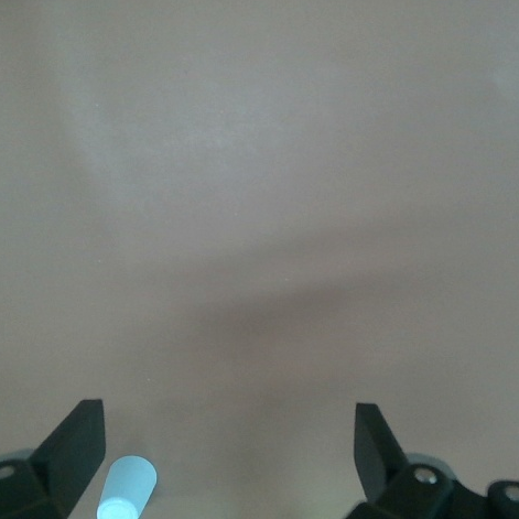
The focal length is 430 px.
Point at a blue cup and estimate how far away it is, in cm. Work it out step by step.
Pixel: (128, 487)
Edge pixels: (105, 483), (149, 497)
Span in the image = √((149 − 105)² + (497 − 483)²) = 46 px
Physical span ≈ 6.6 cm
Distance = focal length × physical span / span in the image = 430 × 6.6 / 46 = 61.7 cm
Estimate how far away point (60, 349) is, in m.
0.63
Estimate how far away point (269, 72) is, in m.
0.56
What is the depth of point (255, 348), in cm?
63.4
